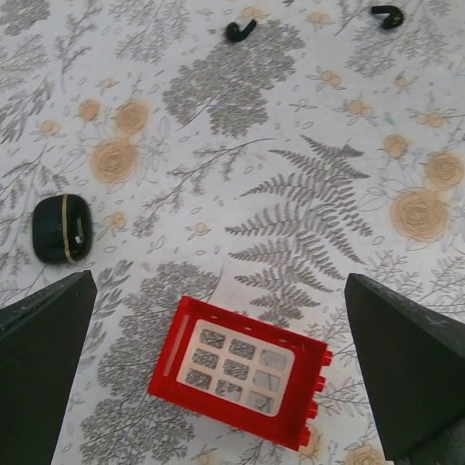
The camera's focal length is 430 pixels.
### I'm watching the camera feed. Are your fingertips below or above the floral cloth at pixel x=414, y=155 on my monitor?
Below.

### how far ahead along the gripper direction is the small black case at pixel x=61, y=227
11.8 centimeters.

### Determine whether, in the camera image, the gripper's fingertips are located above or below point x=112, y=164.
Below.

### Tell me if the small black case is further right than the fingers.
No.

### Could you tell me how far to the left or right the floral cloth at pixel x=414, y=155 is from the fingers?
Right 14.6 centimeters.

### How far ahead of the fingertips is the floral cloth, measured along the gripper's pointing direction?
17.0 centimeters.

